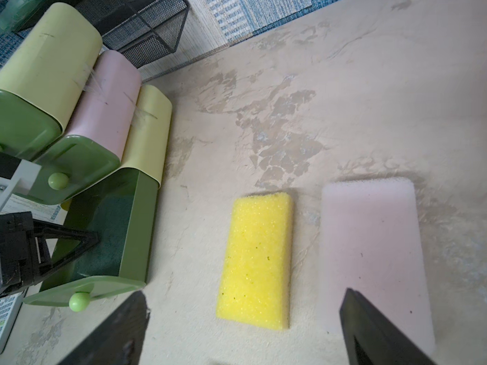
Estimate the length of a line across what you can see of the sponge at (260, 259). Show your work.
Real size ≈ 6.8 cm
Edge pixels: (225, 258), (290, 261)
Size in the image = √((290 - 225)² + (261 - 258)²) = 65 px
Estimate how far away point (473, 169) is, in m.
0.19
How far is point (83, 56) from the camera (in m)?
0.34
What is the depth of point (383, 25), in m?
0.31
